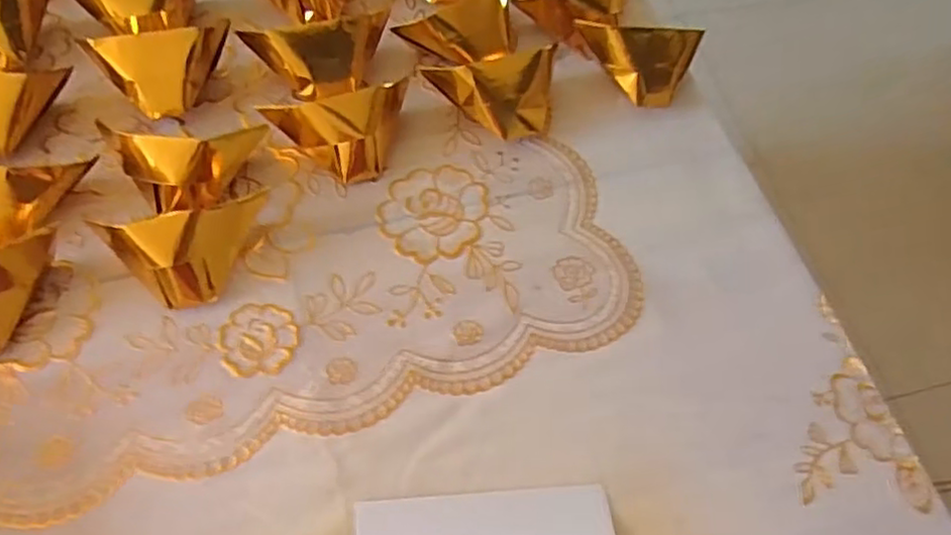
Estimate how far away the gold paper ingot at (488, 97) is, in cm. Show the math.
Endpoints: (420, 72), (557, 47)
Actual span ≈ 9.9 cm
Apparent span = √((557 − 420)² + (72 − 47)²) = 139 px
Focal length ≈ 700 px
Depth = focal length × actual span ÷ apparent span = 700 × 9.9 ÷ 139 = 49.9 cm
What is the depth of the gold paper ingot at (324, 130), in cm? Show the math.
Endpoints: (256, 110), (409, 79)
Actual span ≈ 10.7 cm
Apparent span = √((409 − 256)² + (110 − 79)²) = 156 px
Depth = focal length × actual span ÷ apparent span = 700 × 10.7 ÷ 156 = 48.0 cm
